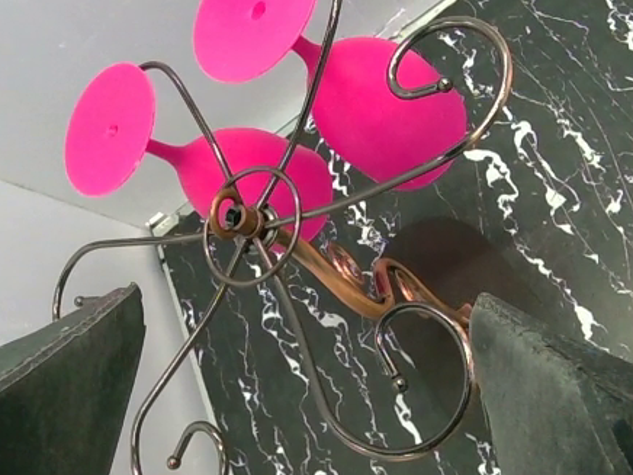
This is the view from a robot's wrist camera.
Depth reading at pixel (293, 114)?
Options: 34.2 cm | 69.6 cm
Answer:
69.6 cm
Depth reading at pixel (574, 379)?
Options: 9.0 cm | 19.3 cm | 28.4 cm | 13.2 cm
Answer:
9.0 cm
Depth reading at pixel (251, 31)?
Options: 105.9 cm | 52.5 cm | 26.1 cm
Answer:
26.1 cm
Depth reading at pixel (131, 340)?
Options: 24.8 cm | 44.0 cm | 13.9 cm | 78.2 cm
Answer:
13.9 cm
